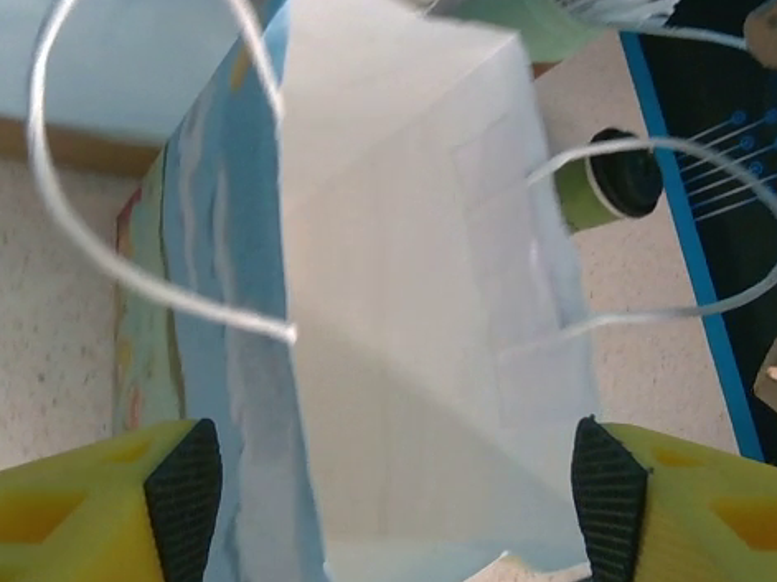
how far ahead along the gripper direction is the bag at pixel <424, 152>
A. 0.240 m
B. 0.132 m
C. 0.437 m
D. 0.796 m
A. 0.240 m
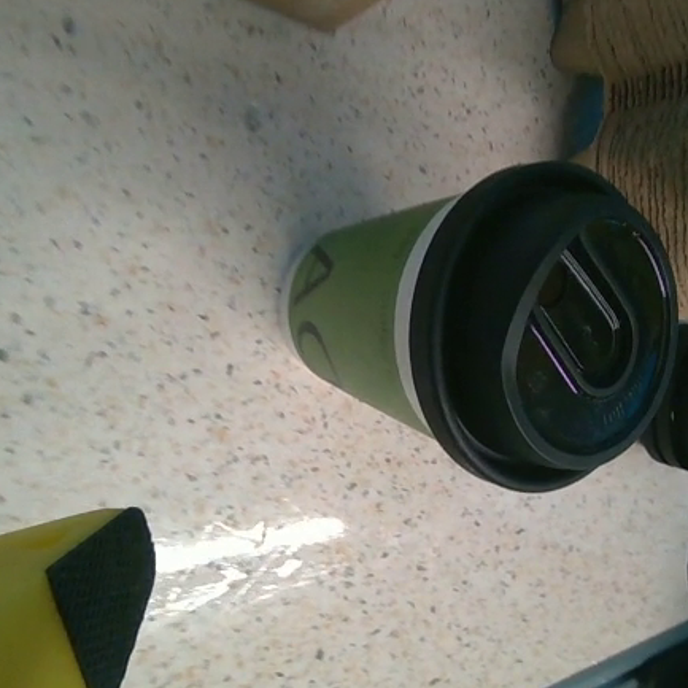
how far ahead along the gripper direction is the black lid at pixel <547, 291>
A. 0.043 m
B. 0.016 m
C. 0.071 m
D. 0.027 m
C. 0.071 m
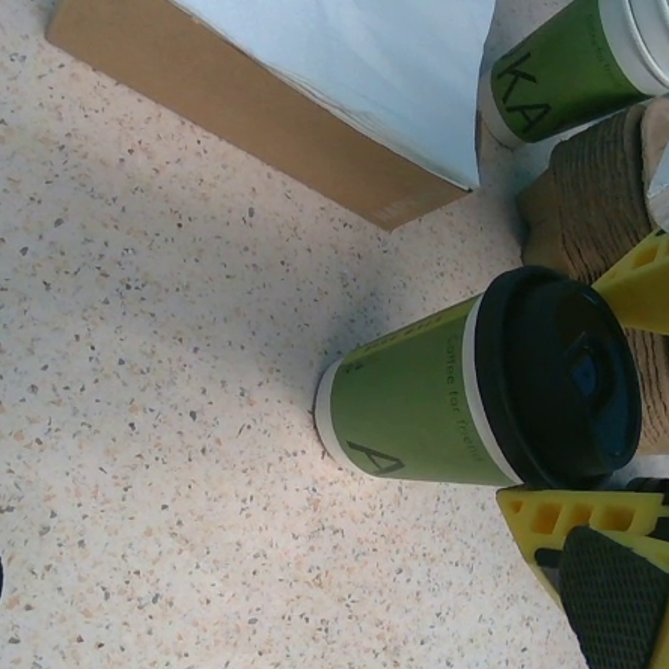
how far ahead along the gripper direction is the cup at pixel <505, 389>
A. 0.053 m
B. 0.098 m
B. 0.098 m
